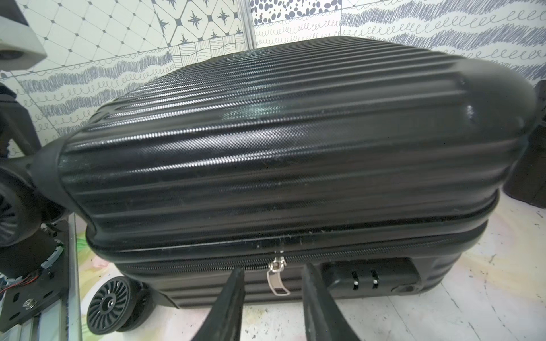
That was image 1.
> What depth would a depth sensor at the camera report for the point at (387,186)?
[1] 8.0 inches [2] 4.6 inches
[2] 4.6 inches
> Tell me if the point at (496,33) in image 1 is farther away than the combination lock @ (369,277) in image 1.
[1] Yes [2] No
[1] Yes
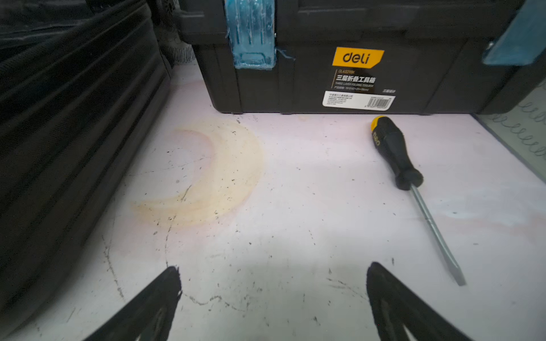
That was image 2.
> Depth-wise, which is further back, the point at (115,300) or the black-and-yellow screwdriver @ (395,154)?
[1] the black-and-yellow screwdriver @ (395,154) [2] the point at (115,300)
[1] the black-and-yellow screwdriver @ (395,154)
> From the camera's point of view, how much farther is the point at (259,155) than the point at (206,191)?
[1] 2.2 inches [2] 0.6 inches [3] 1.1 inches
[3] 1.1 inches
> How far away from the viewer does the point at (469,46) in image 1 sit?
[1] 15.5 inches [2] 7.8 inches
[1] 15.5 inches
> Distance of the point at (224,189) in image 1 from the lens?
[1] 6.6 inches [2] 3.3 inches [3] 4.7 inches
[3] 4.7 inches
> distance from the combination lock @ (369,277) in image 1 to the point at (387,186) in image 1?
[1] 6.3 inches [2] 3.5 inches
[2] 3.5 inches
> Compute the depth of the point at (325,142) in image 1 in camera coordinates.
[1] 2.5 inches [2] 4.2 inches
[2] 4.2 inches
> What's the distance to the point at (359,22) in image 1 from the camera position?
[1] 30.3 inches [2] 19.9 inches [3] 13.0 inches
[2] 19.9 inches
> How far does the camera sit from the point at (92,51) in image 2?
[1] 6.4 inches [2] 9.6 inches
[1] 6.4 inches
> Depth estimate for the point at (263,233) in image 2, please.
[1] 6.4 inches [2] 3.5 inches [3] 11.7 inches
[1] 6.4 inches
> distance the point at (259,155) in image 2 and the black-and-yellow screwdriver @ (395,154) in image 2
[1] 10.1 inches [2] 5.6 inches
[2] 5.6 inches
